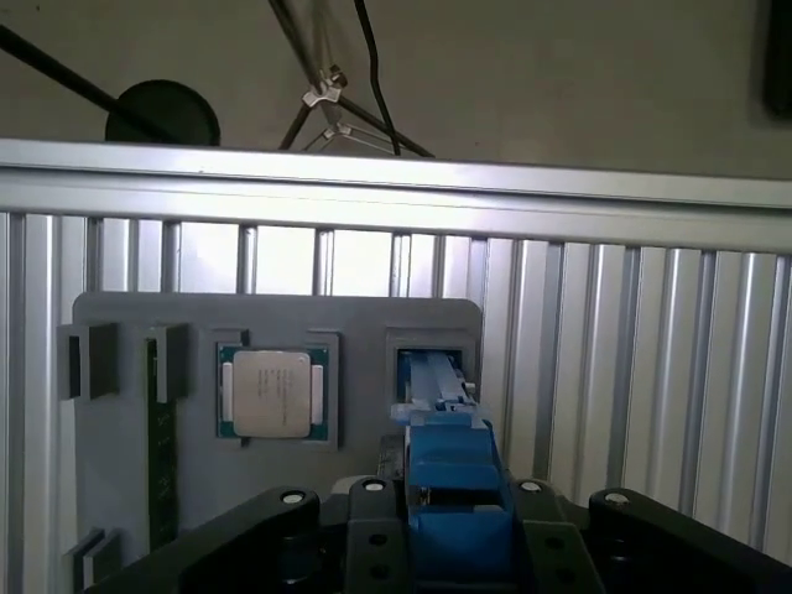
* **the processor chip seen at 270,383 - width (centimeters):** 3.8
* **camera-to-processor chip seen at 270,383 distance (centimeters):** 23.6
